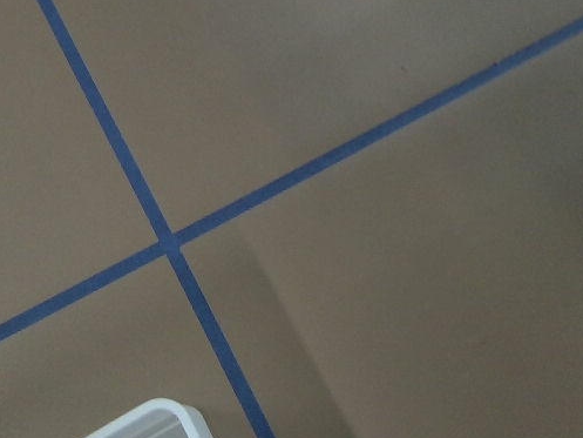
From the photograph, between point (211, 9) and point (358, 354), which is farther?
point (211, 9)

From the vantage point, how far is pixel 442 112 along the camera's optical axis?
392mm

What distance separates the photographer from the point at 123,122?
378 mm

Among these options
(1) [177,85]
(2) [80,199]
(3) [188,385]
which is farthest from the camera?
(1) [177,85]

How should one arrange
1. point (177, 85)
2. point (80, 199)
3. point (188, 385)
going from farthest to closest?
point (177, 85) → point (80, 199) → point (188, 385)

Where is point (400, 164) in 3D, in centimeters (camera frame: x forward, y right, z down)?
(38.1, 7.5, -3.7)

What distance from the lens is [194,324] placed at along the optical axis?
347 mm

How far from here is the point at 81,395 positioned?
33.2cm

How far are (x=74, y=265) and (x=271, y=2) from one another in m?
0.237

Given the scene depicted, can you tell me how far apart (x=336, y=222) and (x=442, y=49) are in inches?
6.02

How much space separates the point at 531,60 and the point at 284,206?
211mm

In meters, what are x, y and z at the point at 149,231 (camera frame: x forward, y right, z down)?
(0.360, -0.095, 0.009)

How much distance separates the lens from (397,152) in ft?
1.255

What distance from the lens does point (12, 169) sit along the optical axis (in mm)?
366

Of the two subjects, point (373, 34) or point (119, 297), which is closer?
point (119, 297)

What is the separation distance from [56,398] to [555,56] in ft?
1.359

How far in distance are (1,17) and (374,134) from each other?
28.8cm

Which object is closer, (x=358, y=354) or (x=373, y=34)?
(x=358, y=354)

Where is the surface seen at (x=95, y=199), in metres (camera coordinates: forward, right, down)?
(0.363, -0.133, -0.014)

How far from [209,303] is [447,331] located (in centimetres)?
15.3

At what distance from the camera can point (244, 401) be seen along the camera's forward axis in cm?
33.7

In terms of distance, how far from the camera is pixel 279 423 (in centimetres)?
33.5

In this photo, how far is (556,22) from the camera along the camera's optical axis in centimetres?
41.4
